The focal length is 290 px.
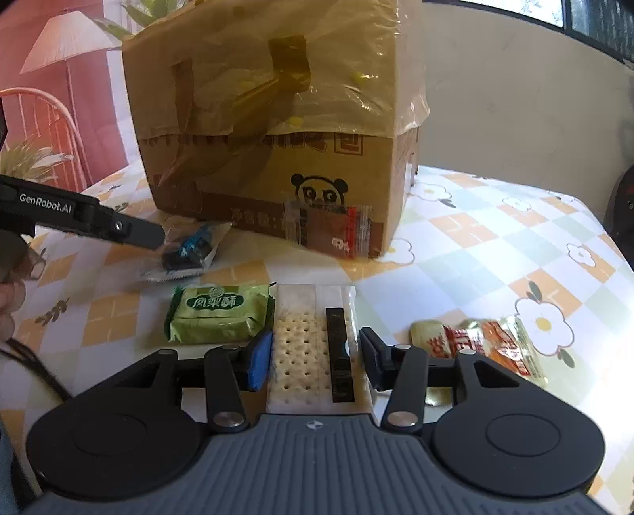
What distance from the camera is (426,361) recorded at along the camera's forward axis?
8.2cm

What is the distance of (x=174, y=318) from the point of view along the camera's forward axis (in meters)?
0.171

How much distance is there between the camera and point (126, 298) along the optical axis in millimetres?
212

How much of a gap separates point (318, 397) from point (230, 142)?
7.83 inches

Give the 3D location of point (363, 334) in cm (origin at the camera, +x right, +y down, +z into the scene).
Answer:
(1.9, 3.0, 11.8)

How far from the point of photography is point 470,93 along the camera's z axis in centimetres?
105.4

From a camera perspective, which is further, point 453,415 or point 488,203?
point 488,203

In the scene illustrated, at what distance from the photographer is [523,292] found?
19.2 centimetres

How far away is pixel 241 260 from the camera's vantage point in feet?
0.807

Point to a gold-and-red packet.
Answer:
(483, 345)

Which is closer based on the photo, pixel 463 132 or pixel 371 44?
pixel 371 44

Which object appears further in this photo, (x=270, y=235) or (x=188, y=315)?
(x=270, y=235)

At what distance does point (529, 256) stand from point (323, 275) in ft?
0.647

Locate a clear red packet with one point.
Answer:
(329,232)

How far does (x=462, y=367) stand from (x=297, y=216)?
189 mm

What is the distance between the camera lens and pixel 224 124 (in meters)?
0.207

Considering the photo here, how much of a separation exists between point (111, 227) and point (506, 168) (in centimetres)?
155.5

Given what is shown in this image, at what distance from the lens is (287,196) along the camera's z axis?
0.235m

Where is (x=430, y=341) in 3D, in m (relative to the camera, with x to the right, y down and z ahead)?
(0.068, 0.047, 0.164)

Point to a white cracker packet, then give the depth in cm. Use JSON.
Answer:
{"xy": [304, 349], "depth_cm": 11.9}

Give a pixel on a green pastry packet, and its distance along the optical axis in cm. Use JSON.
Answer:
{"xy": [219, 315], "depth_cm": 17.3}
